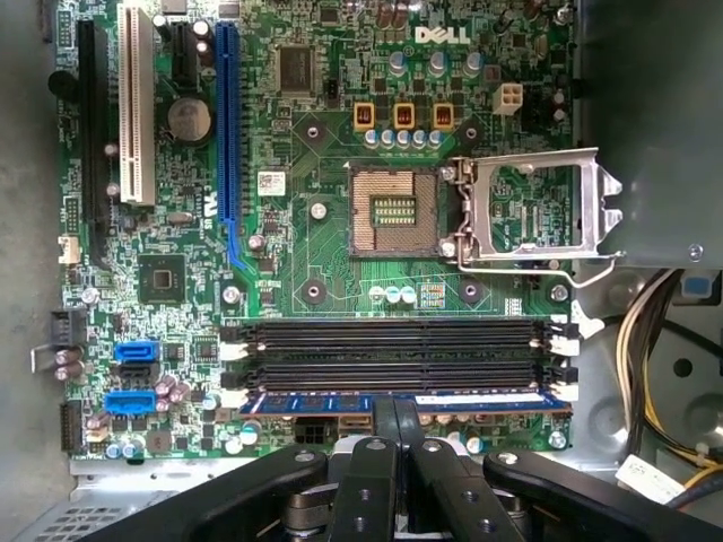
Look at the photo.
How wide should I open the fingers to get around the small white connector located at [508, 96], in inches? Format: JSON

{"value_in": 0.5}

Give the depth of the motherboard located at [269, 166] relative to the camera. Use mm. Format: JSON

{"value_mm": 212}

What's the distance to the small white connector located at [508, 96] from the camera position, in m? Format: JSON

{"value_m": 0.201}

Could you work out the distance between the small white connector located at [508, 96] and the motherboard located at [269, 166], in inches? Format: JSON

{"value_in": 4.5}

